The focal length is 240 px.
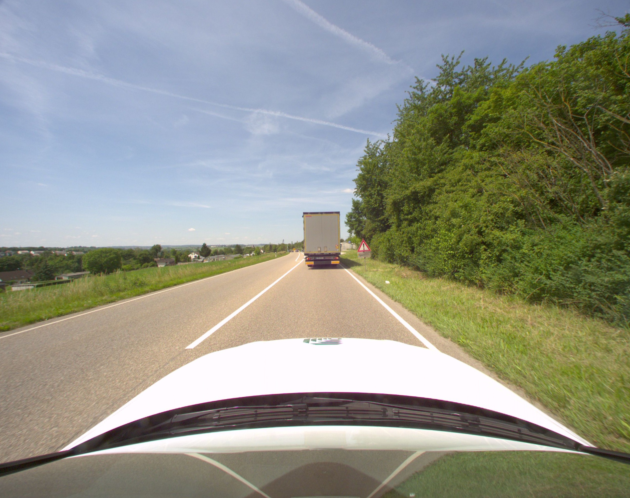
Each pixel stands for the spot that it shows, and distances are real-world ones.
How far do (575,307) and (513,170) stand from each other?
388 centimetres

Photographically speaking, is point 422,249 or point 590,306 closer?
point 590,306

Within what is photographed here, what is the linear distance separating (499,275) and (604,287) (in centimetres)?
237

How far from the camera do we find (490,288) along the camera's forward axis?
20.6 ft

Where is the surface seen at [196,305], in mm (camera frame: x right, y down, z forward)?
(-3413, 1608, 6950)

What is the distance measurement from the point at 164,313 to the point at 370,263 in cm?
1567

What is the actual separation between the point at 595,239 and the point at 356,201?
1652 inches

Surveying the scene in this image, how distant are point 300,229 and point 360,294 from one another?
930cm

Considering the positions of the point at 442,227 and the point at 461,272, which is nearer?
the point at 461,272

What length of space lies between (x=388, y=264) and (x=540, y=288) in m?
11.3

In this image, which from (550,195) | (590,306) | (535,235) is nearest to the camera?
(590,306)

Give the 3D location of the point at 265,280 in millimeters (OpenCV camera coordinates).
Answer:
(-2392, 1495, 11571)

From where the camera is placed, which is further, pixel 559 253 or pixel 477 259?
pixel 477 259

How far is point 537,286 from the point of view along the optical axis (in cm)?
533

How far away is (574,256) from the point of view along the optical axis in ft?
15.2

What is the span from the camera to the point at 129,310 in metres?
6.72

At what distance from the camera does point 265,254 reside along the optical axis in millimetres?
50876

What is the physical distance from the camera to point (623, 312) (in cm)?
383

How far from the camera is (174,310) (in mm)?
6398

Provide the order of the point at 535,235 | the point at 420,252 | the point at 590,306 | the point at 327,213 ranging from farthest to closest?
the point at 327,213 → the point at 420,252 → the point at 535,235 → the point at 590,306

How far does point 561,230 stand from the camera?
5282 mm

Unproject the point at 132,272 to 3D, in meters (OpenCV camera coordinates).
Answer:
(-9.63, 1.21, 12.73)

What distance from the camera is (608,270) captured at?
4144mm
